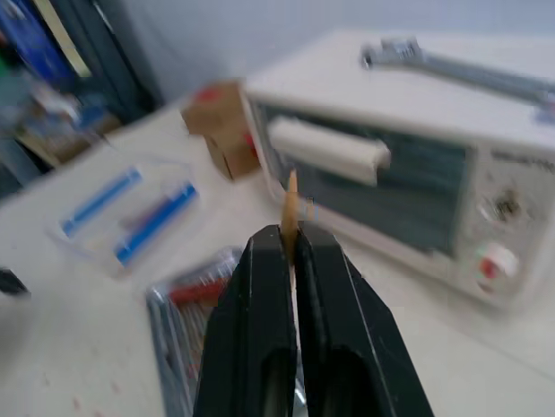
The distance from the wooden skewer located at (x=290, y=200) to the surface at (x=352, y=271) is 31 mm.
Along the optical axis, the surface at (x=122, y=141) lies beyond the surface at (x=191, y=117) by 137 mm.
distance from the surface at (x=433, y=325) to the surface at (x=173, y=212) is roughly 367 mm
The surface at (x=191, y=117) and the surface at (x=91, y=345) sit about 488 mm from each other.
The distance between the lens and the wooden skewer located at (x=290, y=200) is 97 mm.
